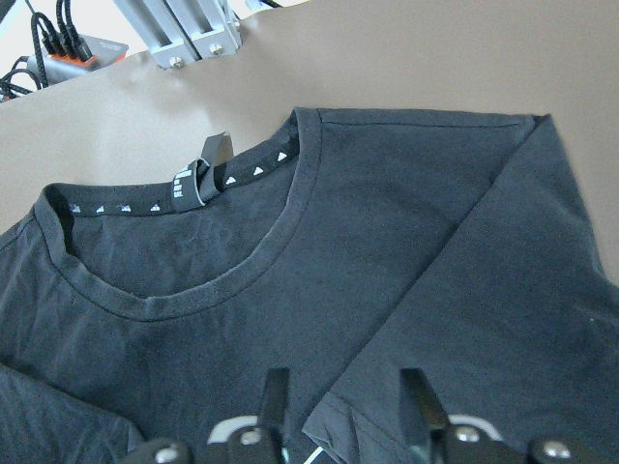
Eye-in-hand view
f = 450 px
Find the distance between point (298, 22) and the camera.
Approx. 33.6 centimeters
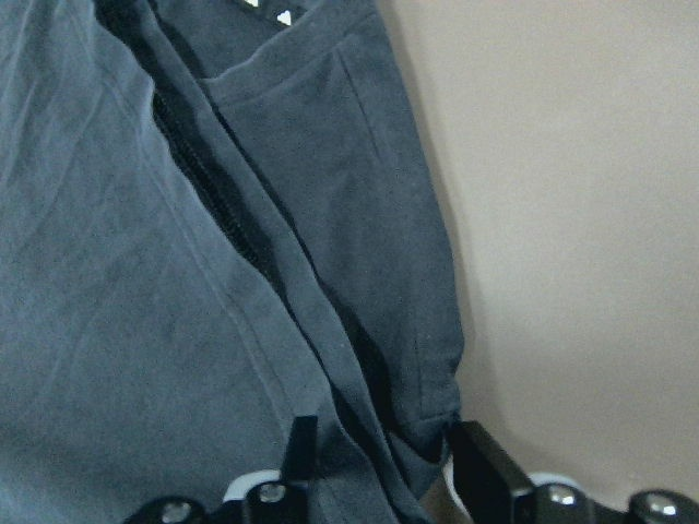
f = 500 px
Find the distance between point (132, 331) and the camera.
Approx. 20.4 centimeters
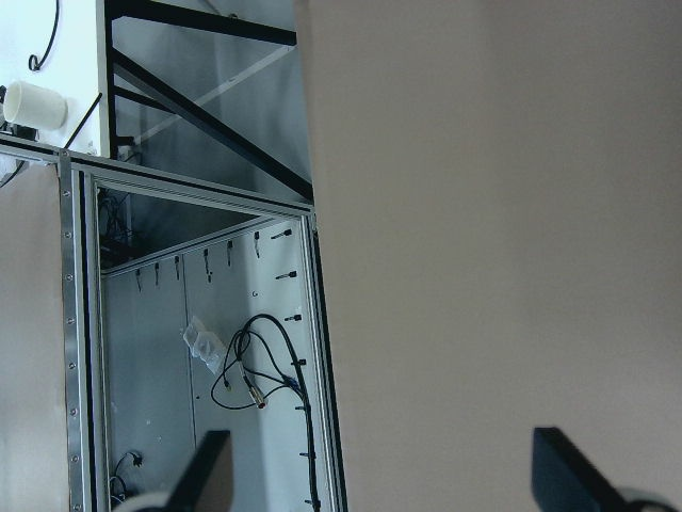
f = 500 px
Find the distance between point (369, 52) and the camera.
Approx. 56.1 centimeters
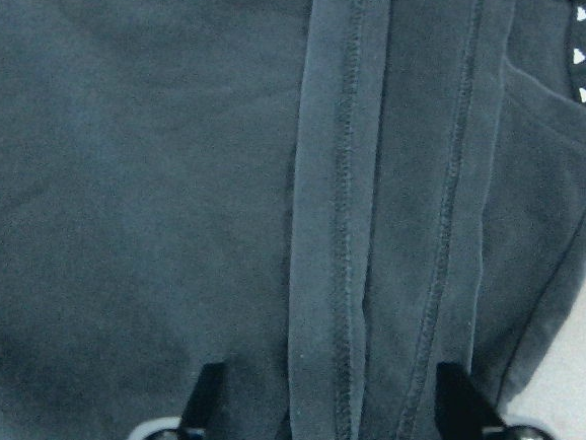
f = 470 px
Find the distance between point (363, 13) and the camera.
Approx. 22.3 centimeters
